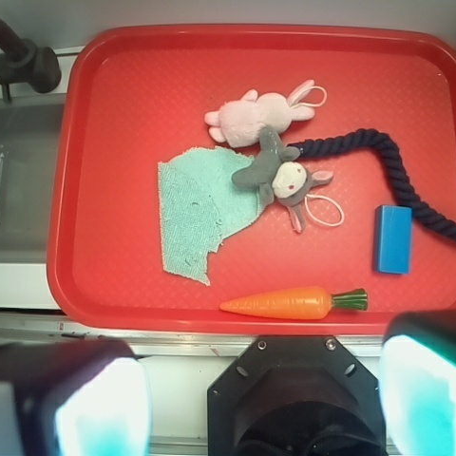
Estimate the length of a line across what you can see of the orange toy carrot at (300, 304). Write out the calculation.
Actual size ≈ 12.6 cm
Opposite edges: (221, 304), (367, 304)
Size in pixels = 367 − 221 = 146 px
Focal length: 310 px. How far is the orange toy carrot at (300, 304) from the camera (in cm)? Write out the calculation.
Distance from the camera = focal length × actual size ÷ size in pixels = 310 × 12.6 ÷ 146 = 26.8 cm
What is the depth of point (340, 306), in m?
0.268
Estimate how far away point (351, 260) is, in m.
0.294
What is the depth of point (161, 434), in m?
0.276
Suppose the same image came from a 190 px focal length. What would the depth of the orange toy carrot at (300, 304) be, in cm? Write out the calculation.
Distance from the camera = focal length × actual size ÷ size in pixels = 190 × 12.6 ÷ 146 = 16.4 cm
